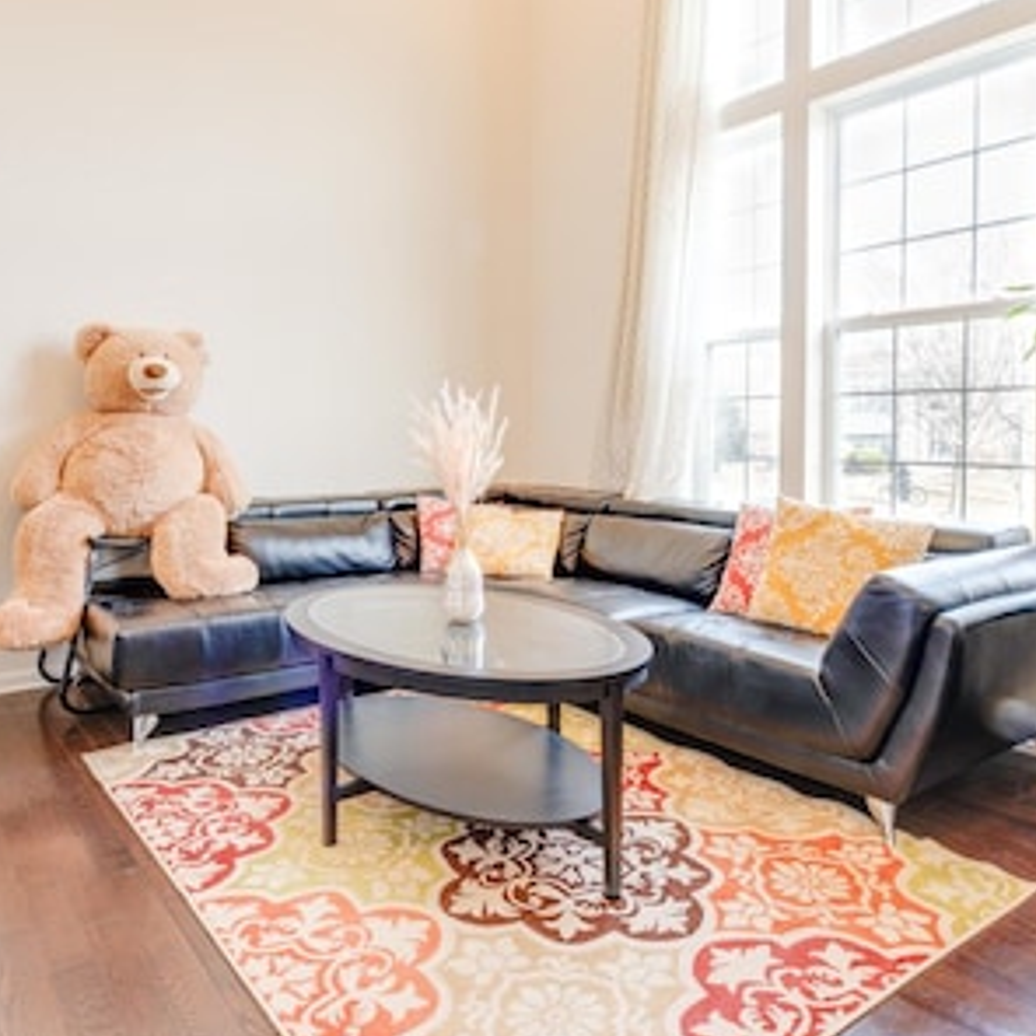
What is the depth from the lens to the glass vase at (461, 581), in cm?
260.7
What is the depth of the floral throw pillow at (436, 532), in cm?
400.8
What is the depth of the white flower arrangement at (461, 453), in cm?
266.2
